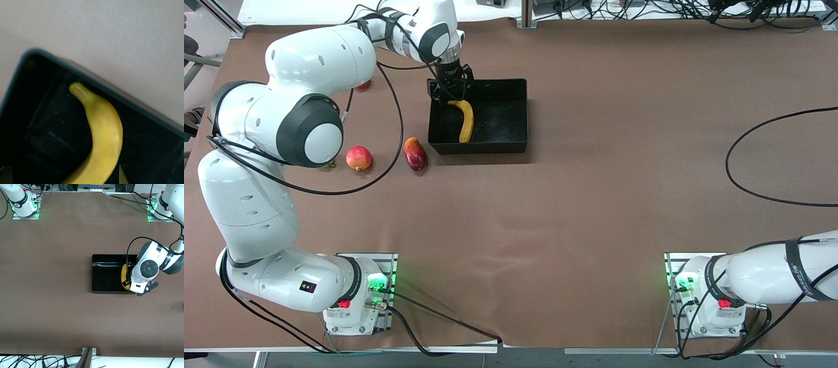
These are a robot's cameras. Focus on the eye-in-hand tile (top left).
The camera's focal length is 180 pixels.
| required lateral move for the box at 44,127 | left |
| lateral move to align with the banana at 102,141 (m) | right: 0.038 |
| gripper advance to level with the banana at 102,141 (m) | 0.046 |
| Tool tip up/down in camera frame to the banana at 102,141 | up |
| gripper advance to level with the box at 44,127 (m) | 0.093 |
